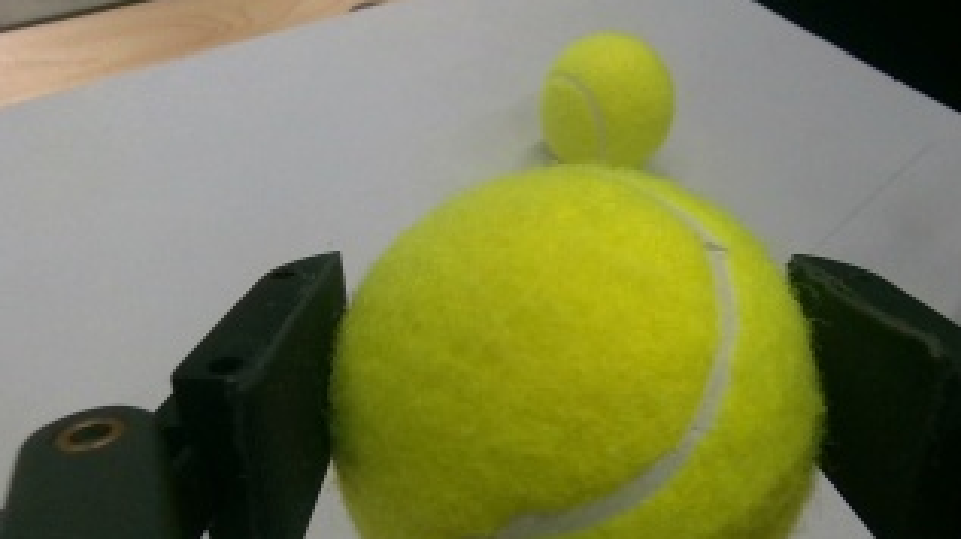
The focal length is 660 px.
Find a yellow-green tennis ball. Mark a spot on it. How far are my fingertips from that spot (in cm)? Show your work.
Where the fingertips would meet: at (549, 328), depth ≈ 10.8 cm
Yellow-green tennis ball: at (607, 86), depth ≈ 29.4 cm
Forward = object depth − fingertip depth = 29.4 − 10.8 = 18.6 cm
Right of the fingertips ≈ 3.4 cm
Down from the fingertips ≈ -11.7 cm
Straight-line distance = √(forward² + right² + down²) = √(18.6² + 3.4² + (-11.7)²) = 22.2 cm
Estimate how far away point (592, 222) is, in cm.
6.3
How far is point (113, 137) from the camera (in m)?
0.30
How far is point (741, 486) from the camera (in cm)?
6.1
